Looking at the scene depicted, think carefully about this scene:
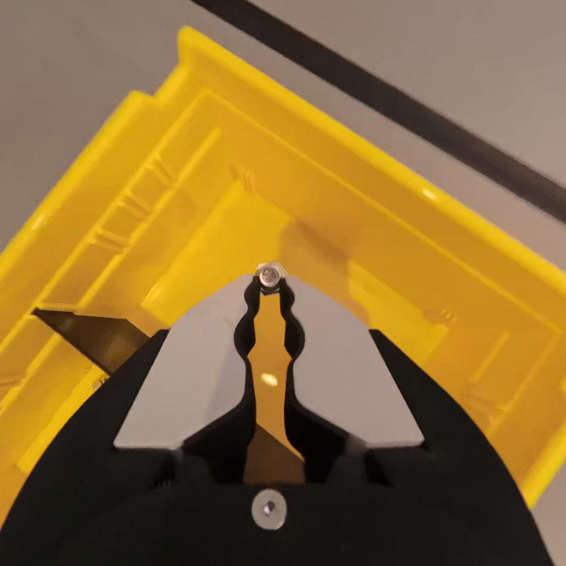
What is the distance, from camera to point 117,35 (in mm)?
250

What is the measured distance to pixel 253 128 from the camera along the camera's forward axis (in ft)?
0.516

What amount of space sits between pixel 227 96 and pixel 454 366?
0.185 metres

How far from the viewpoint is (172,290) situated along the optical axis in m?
0.220

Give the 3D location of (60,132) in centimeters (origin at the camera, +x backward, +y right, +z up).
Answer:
(-24.1, -17.5, 11.7)

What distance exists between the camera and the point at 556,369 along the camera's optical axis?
12.4cm

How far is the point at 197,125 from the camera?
0.544 feet

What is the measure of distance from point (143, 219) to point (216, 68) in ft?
0.274

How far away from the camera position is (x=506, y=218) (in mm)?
221

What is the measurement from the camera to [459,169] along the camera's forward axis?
0.227 m

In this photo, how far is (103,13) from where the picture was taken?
0.830ft

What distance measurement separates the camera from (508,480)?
0.058 meters

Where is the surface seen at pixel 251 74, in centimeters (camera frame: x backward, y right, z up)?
(-13.0, -1.3, 8.5)

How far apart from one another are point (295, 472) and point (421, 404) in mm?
156

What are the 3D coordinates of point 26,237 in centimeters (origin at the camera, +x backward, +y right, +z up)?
(-12.3, -10.5, 1.8)

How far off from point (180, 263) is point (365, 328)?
0.164 metres

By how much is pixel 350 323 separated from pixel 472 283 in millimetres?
82

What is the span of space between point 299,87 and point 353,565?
0.893 feet
